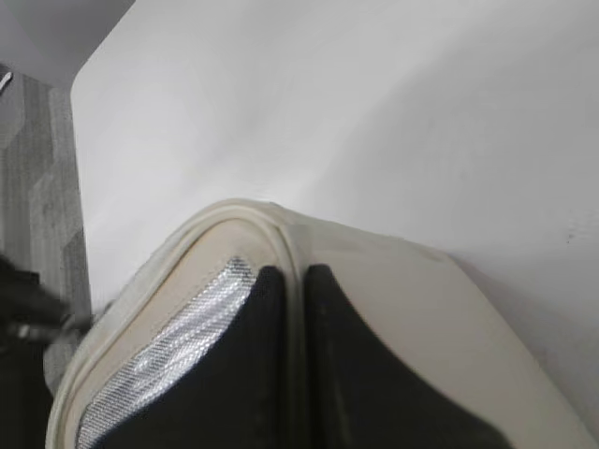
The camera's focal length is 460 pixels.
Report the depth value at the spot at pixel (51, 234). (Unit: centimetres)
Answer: 167.4 cm.
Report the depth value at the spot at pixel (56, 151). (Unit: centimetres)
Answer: 179.2 cm.
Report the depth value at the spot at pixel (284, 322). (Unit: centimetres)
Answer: 9.9 cm.
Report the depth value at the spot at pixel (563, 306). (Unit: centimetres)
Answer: 20.1 cm.
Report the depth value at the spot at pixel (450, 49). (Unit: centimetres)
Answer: 25.9 cm.
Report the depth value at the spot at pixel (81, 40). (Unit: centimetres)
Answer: 63.8 cm.
